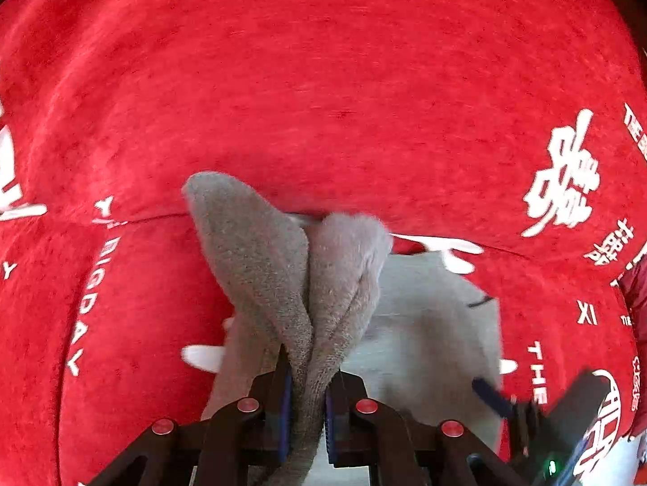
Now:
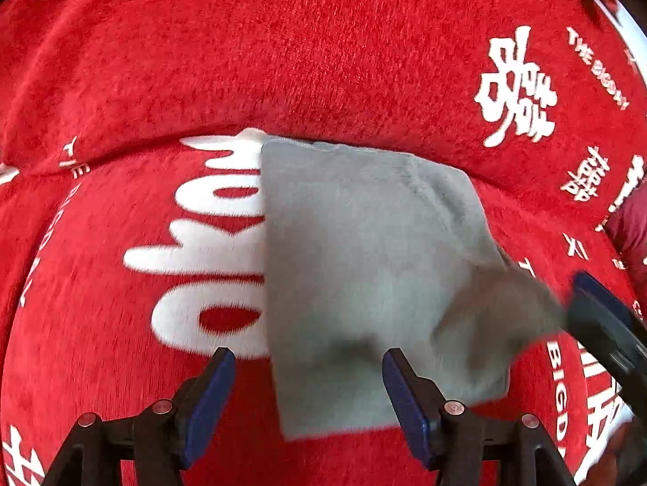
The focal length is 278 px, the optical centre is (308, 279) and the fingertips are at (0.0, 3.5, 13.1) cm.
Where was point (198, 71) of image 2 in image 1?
[252, 159]
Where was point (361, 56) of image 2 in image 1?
[431, 163]
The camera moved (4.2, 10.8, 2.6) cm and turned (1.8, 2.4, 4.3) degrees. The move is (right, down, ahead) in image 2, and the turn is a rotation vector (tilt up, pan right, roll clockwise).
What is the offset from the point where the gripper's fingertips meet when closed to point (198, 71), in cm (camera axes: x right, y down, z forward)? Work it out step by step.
Match in image 1: (252, 159)
Lens distortion: too large to triangulate
Depth ~ 19.4 cm
Right of the camera ~ -10.5 cm
Down from the camera ~ -19.7 cm
From the fingertips = (right, down, depth) - fingertips = (-10.5, -19.7, 19.4) - (0.0, 3.5, 13.1) = (-10.5, -23.2, 6.3) cm
Between the fingers? no
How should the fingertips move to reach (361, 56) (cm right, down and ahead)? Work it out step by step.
Match in image 1: (431, 163)
Lens distortion: too large to triangulate
Depth ~ 20.0 cm
Right of the camera ~ 5.2 cm
Down from the camera ~ -21.4 cm
From the fingertips = (right, down, depth) - fingertips = (5.2, -21.4, 20.0) - (0.0, 3.5, 13.1) = (5.2, -24.9, 6.9) cm
Between the fingers? no
